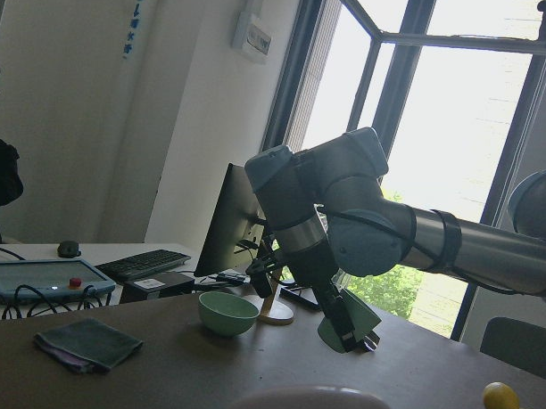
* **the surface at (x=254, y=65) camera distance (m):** 3.00
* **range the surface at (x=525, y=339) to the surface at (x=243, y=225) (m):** 1.32
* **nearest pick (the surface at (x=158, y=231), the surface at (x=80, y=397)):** surface at (x=80, y=397)
